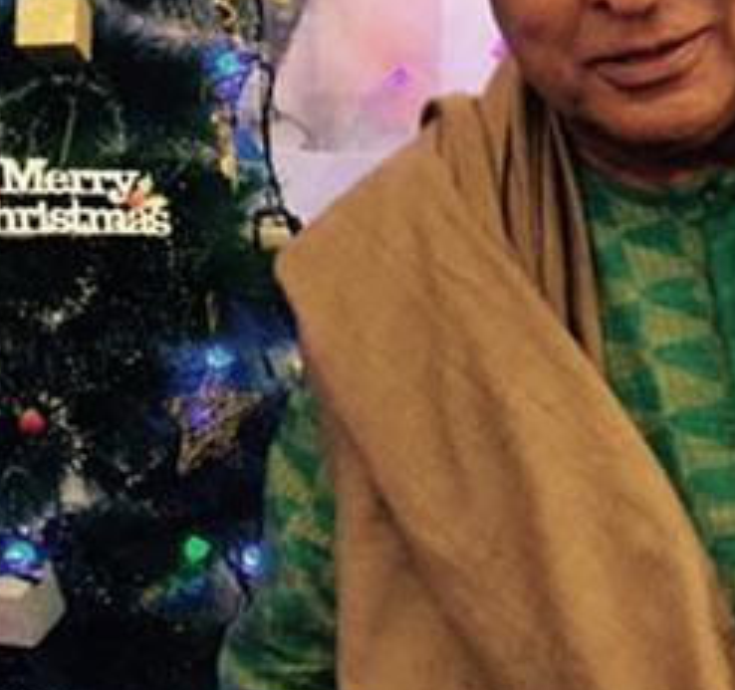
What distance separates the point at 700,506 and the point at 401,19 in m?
0.82

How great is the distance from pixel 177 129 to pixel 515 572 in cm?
54

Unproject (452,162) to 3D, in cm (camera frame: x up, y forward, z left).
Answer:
(15, 110, -7)

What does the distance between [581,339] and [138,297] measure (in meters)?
0.43

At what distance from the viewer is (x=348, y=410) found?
1.04 m

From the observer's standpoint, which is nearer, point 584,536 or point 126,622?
point 584,536

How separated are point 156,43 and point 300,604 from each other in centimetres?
54

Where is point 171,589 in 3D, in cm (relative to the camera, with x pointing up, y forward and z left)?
(-24, 134, 19)

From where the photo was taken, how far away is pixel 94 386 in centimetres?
125

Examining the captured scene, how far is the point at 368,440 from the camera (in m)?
1.03

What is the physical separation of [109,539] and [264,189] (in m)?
0.38

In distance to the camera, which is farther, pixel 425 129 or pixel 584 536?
pixel 425 129

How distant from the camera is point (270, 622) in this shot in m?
1.12

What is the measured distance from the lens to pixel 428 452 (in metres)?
1.01

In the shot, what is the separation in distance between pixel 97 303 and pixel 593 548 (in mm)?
533

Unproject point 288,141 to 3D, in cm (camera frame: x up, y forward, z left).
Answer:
(25, 168, 10)

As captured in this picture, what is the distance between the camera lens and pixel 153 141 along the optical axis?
49.6 inches

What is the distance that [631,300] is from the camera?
1048 millimetres

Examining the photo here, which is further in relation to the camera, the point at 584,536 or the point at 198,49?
the point at 198,49

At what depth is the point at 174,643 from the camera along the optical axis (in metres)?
1.34

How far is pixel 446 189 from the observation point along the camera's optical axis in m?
1.07
